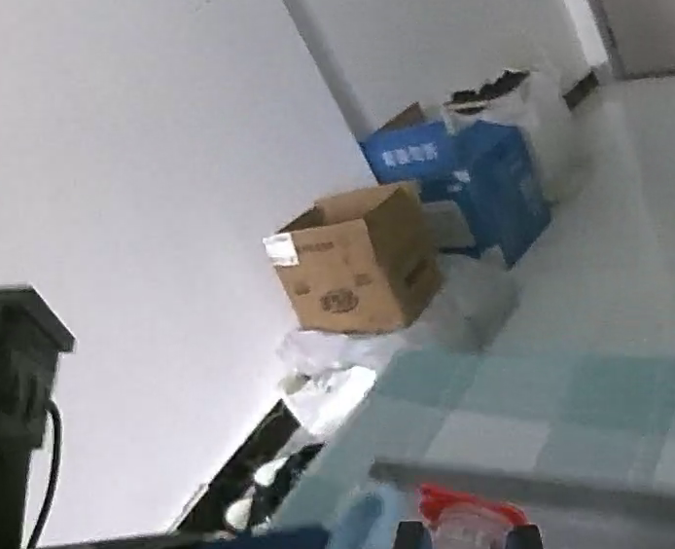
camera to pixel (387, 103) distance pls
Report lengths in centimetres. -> 150.8
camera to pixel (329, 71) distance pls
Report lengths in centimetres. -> 138.7
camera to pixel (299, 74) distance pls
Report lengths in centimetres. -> 129.5
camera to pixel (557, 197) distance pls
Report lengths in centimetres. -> 149.2
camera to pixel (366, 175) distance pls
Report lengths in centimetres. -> 142.0
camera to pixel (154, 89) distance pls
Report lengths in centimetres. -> 108.5
